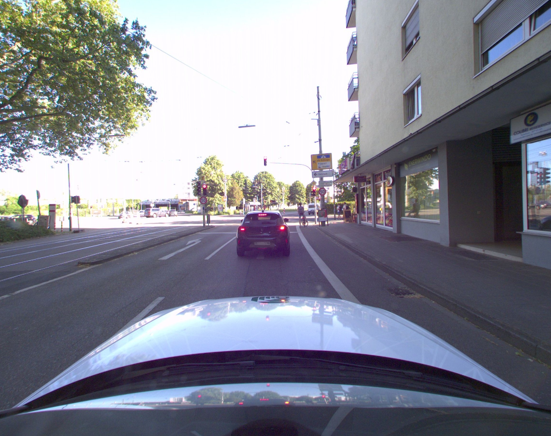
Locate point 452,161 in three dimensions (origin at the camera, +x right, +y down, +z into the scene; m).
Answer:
(5.34, -1.70, 7.17)

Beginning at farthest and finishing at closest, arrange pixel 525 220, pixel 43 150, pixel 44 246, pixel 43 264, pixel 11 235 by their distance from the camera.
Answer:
pixel 43 150, pixel 11 235, pixel 44 246, pixel 43 264, pixel 525 220

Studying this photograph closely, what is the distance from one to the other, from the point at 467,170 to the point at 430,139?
1.50 metres

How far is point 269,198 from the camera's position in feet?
254

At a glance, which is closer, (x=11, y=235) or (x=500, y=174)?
(x=500, y=174)

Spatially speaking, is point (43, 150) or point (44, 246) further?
point (43, 150)

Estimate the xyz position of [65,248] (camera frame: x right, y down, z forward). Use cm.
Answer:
(-862, 123, 928)

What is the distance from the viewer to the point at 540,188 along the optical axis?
4782 millimetres

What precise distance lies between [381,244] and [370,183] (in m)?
7.41

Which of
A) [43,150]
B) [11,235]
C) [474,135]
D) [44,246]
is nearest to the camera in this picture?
[474,135]

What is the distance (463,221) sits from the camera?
724 centimetres

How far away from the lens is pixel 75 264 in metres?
6.31

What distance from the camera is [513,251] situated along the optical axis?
576 cm

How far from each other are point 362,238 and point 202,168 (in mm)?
52574

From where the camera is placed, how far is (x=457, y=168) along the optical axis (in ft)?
23.5

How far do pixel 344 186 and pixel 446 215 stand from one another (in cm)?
3421

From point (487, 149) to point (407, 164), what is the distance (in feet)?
9.49

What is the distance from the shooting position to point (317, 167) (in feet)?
57.5

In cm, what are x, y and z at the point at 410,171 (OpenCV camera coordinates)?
(550, -189, 967)

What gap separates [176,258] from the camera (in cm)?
697

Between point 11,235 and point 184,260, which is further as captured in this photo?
point 11,235

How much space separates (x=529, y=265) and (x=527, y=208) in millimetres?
1165

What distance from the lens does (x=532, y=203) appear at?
16.2ft
